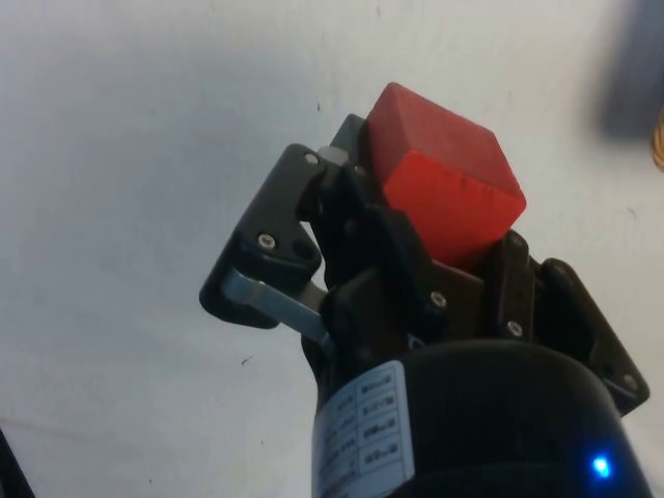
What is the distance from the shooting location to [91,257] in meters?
0.47

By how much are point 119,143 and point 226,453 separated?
1.177 ft

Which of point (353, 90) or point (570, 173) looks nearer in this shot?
point (353, 90)

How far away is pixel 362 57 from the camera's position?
1.289 ft

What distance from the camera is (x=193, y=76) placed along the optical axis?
15.45 inches

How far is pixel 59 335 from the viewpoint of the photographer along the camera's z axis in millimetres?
523

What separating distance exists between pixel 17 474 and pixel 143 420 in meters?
0.16

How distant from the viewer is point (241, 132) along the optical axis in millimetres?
419

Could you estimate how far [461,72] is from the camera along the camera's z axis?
40.4cm

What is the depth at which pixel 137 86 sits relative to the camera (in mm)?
394

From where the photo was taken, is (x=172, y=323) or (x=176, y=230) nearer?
(x=176, y=230)

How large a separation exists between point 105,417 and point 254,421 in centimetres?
13.9

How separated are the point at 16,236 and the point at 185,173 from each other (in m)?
0.14

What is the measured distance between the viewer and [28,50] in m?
0.38

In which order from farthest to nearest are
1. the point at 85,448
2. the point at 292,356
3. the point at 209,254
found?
the point at 85,448
the point at 292,356
the point at 209,254

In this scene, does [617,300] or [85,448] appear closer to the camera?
[617,300]

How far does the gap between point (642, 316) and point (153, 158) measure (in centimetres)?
43.5

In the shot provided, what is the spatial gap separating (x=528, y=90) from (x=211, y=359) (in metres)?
0.34

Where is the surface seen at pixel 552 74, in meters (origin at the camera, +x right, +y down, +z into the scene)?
(0.141, -0.120, 0.410)

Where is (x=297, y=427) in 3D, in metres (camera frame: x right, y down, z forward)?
(-0.037, 0.166, 0.627)

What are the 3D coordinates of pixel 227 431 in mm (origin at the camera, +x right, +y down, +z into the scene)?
(-105, 168, 623)

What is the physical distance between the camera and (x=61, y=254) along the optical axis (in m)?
0.47

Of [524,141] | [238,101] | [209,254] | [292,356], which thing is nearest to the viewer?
[238,101]
